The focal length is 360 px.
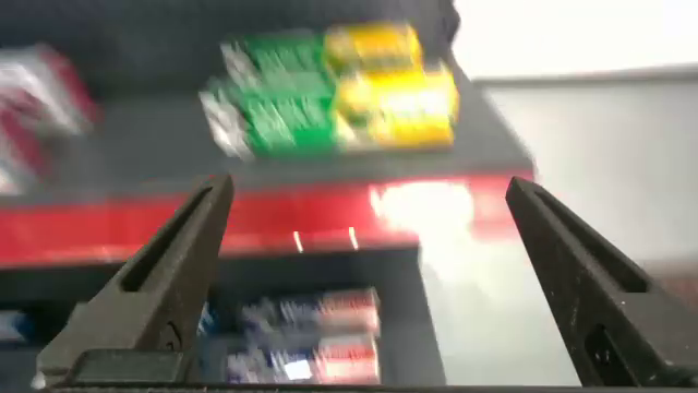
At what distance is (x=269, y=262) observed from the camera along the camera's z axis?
2.328 feet

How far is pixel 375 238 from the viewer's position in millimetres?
274

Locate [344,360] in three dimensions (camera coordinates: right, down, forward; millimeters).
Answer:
(-3, 250, 538)

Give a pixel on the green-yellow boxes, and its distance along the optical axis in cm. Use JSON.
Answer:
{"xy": [338, 93], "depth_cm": 26.8}

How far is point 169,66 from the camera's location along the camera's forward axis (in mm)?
431

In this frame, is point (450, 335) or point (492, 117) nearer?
point (492, 117)

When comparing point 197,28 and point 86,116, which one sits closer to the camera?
point 86,116

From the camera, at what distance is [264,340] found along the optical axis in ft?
1.910

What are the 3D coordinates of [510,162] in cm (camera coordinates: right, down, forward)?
(12.1, -2.5, 26.0)

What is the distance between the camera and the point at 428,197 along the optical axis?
26.2cm

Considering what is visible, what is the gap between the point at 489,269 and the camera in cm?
123.8

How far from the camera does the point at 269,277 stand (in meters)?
0.687

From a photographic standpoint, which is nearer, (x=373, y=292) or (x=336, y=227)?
(x=336, y=227)

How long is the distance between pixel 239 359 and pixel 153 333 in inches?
21.69

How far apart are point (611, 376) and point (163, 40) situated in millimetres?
502

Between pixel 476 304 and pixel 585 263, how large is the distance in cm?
119.5

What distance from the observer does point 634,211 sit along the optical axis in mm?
1329
